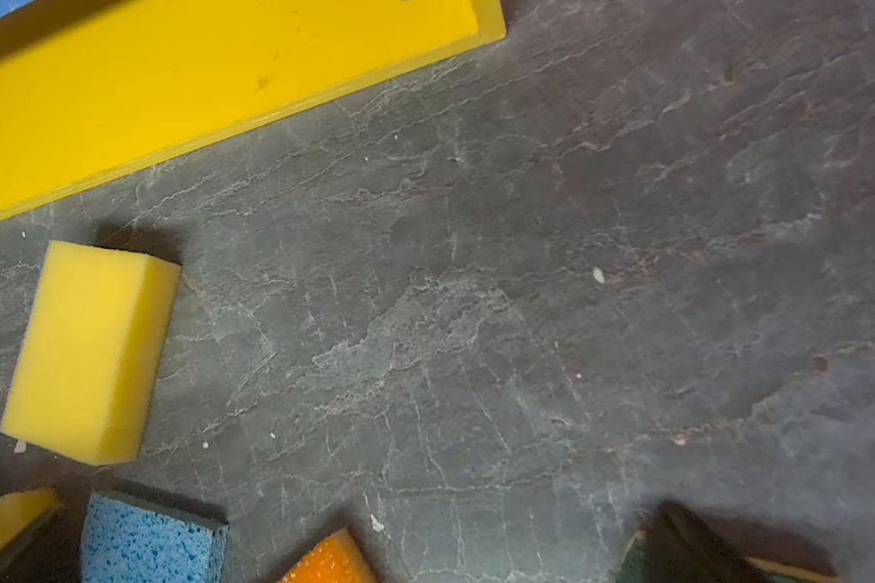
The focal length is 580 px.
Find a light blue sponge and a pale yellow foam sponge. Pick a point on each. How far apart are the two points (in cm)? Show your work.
Light blue sponge: pixel (153, 555), depth ≈ 27.6 cm
Pale yellow foam sponge: pixel (84, 375), depth ≈ 29.5 cm
Difference across the image ≈ 8.6 cm
Depth difference = 29.5 − 27.6 = 1.9 cm
Straight-line distance = √(difference across the image² + depth difference²) = √(8.6² + 1.9²) = 8.8 cm
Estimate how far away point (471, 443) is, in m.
0.249
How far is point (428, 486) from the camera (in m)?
0.251
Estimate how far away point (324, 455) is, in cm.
27.1
